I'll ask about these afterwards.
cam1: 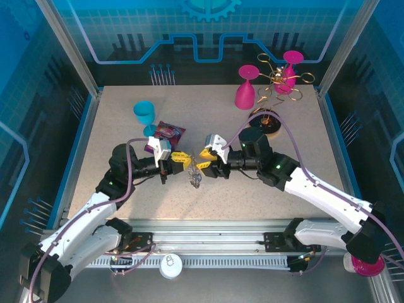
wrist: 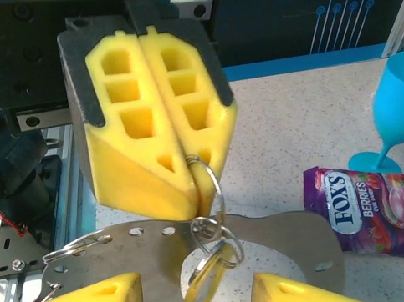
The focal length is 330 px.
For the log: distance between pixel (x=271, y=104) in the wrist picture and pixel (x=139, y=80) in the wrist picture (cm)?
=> 53.2 cm.
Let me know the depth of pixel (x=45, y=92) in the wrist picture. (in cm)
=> 13.5 cm.
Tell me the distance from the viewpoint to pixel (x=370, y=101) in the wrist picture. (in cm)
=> 61.0 cm.
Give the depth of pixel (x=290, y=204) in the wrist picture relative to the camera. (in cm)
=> 44.7 cm.
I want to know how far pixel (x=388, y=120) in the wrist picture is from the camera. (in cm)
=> 39.3 cm.
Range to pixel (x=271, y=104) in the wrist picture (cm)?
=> 61.2 cm.
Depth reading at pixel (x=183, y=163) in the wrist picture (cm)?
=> 9.5 cm.
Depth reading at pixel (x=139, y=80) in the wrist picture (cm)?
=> 10.5 cm.
